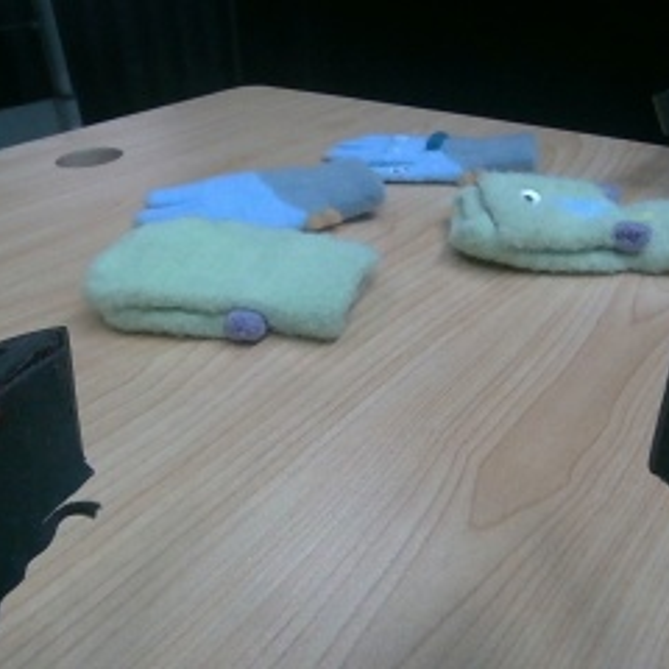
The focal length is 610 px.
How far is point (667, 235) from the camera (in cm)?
26.7
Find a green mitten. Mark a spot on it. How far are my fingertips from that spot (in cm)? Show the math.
Where the fingertips would meet: pixel (361, 375), depth ≈ 11.4 cm
Green mitten: pixel (224, 280), depth ≈ 24.2 cm
Forward = object depth − fingertip depth = 24.2 − 11.4 = 12.8 cm
Right of the fingertips ≈ -4.4 cm
Down from the fingertips ≈ -2.9 cm
Distance = √(forward² + right² + down²) = √(12.8² + (-4.4)² + (-2.9)²) = 13.8 cm
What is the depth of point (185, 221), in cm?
27.5
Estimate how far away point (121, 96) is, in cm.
161.7
